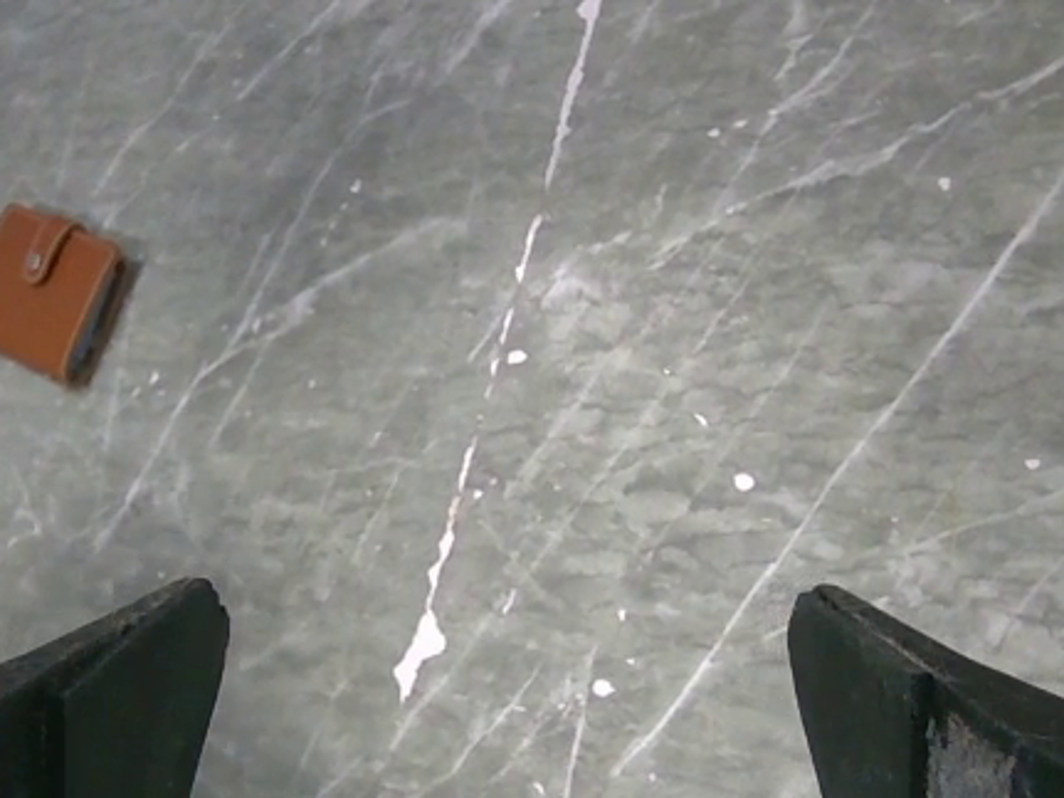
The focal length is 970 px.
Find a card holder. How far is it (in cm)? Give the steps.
Position in the image: (43, 307)
Edge pixels: (17, 361), (75, 222)
Apparent span = √((75 - 17)² + (361 - 222)²) = 151 px
Actual span ≈ 8.1 cm
Depth = focal length · actual span / apparent span = 970 · 8.1 / 151 = 52.0 cm
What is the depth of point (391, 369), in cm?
43.8
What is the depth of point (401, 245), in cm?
44.8
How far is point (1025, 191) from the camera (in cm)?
34.2
